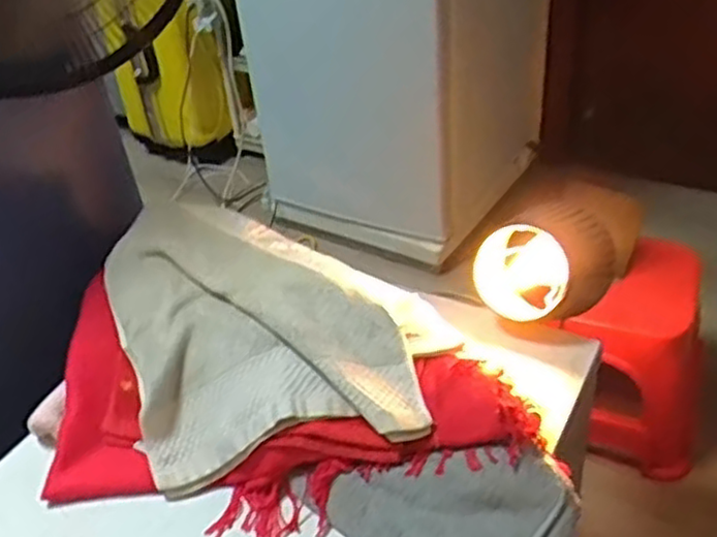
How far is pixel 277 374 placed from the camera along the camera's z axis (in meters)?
0.723

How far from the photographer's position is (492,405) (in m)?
0.671

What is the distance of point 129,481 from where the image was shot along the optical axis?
735 millimetres

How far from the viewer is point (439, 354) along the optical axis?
74.7 cm

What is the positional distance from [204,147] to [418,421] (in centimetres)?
157.5

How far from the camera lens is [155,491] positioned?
2.382ft

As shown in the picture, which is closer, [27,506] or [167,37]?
[27,506]

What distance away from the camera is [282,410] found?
68.4 cm

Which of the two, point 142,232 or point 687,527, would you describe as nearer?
point 142,232

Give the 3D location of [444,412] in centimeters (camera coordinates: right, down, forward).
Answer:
(7.8, 13.0, 68.2)

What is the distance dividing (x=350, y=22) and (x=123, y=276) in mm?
815

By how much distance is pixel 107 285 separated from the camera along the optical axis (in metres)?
0.827

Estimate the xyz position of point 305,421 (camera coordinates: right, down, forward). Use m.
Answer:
(-0.049, 0.140, 0.690)

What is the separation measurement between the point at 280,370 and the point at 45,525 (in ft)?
0.855

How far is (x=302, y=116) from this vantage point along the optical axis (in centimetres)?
170.0

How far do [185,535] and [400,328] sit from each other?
277mm

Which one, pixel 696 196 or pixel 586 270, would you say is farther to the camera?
pixel 696 196

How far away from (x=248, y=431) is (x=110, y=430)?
16.3 cm

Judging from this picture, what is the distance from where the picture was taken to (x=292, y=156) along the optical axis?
1796 millimetres

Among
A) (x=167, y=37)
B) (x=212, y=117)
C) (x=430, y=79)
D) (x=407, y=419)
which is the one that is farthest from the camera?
(x=212, y=117)

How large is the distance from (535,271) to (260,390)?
37.7 centimetres

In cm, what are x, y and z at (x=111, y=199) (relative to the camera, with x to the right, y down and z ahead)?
(-32.5, -9.0, 99.5)

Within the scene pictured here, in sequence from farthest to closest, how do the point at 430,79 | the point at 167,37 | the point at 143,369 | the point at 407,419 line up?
the point at 167,37, the point at 430,79, the point at 143,369, the point at 407,419
